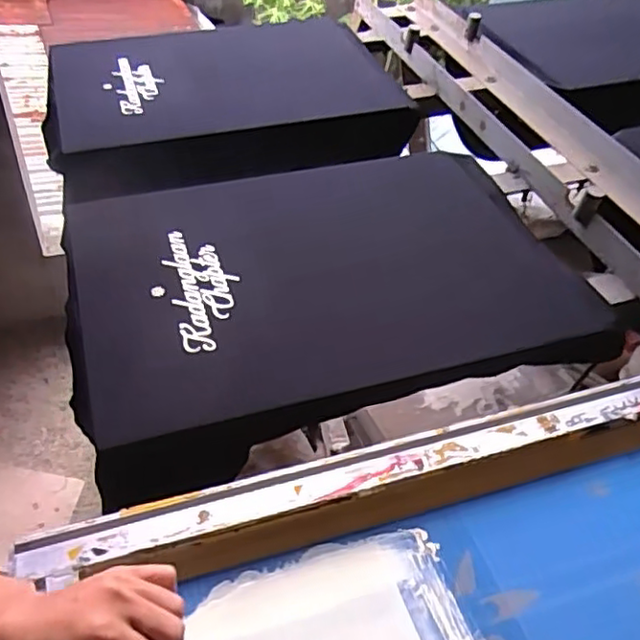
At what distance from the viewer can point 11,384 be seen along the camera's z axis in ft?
5.453

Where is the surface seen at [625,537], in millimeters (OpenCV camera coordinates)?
(274, 196, 606)

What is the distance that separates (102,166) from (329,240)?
0.420m

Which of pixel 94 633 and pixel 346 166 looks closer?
pixel 94 633

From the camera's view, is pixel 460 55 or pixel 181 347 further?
pixel 460 55

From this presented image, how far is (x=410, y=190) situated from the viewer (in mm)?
1037

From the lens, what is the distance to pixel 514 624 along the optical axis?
1.805ft

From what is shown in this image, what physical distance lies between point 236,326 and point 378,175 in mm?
416

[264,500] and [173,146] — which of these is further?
[173,146]

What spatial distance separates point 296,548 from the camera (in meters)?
0.572

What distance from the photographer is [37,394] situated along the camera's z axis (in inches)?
64.99

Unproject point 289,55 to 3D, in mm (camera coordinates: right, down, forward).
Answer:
(-63, -552, 1250)

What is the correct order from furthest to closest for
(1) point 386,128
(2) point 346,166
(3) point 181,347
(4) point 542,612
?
1. (1) point 386,128
2. (2) point 346,166
3. (3) point 181,347
4. (4) point 542,612

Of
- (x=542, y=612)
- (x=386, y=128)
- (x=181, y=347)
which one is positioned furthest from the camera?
(x=386, y=128)

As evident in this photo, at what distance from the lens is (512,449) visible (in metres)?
0.641

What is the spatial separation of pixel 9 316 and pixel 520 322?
5.027 feet

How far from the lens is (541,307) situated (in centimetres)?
80.9

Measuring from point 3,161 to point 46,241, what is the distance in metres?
0.303

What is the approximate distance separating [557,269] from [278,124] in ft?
1.721

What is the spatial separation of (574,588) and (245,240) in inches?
26.75

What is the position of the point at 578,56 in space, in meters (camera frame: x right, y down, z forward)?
(0.707, -0.729, 1.727)

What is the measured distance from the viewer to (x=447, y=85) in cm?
118.4

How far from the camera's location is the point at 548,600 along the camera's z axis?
563 millimetres
